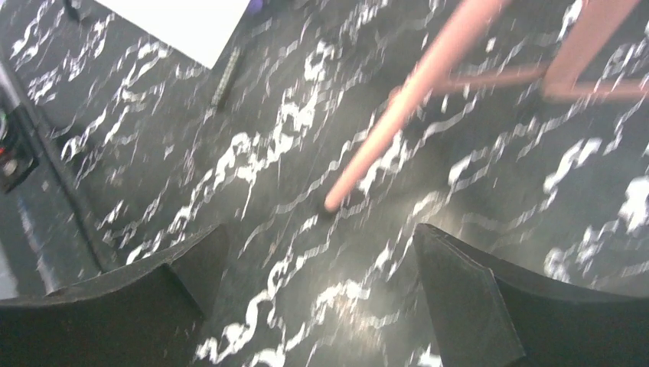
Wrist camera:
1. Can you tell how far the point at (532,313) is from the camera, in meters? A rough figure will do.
0.06 m
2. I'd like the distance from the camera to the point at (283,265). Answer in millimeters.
322 mm
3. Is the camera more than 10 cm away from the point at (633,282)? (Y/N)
Y
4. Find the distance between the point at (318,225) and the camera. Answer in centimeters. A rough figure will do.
32 cm
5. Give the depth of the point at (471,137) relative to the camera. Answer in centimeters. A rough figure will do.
29 cm
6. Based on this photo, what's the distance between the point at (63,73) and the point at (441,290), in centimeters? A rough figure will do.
61 cm
